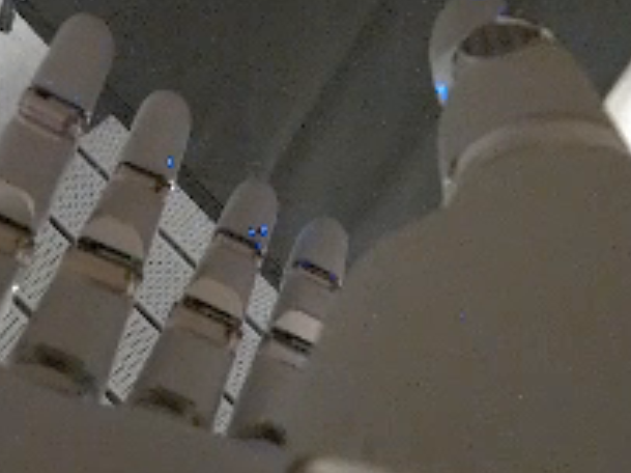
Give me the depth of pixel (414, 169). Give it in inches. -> 27.9 in or so.
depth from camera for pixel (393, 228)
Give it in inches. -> Pixel (393, 228) sits about 29.6 in away.
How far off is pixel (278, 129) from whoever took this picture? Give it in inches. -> It's 30.2 in away.
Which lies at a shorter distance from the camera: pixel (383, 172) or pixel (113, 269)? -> The closer one is pixel (113, 269).
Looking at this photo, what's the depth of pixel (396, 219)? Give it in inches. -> 29.4 in, roughly.
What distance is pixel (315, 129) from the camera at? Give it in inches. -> Roughly 29.3 in from the viewpoint.
